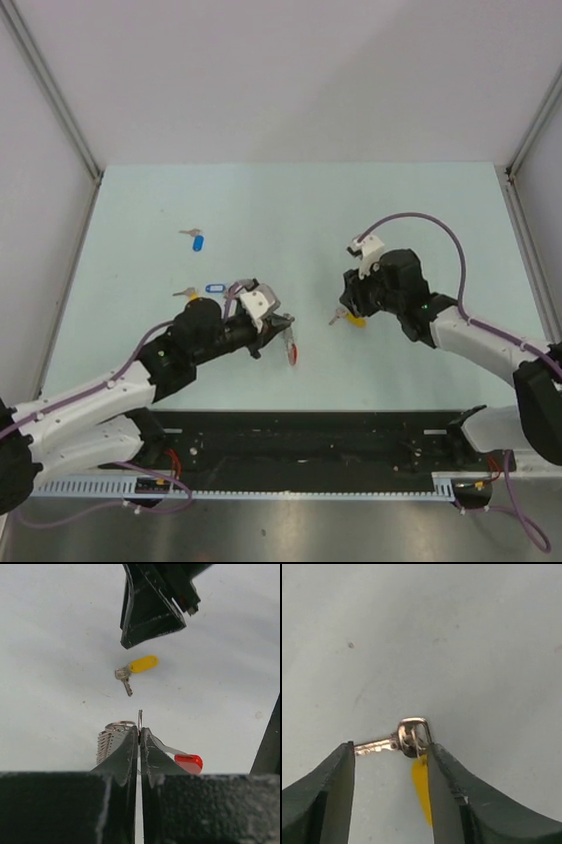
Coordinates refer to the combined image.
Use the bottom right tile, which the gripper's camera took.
Measured from the camera, the spot at pixel (398, 794) sits behind the spot at pixel (293, 840) by 17.2 centimetres.
The spot at pixel (449, 693) lies at roughly 23.8 centimetres from the camera.
The depth at the yellow-tagged key located at (406, 737) is 23.6 centimetres.
Measured from the camera, the farther of the spot at pixel (413, 645) and the spot at pixel (333, 833) is the spot at pixel (413, 645).
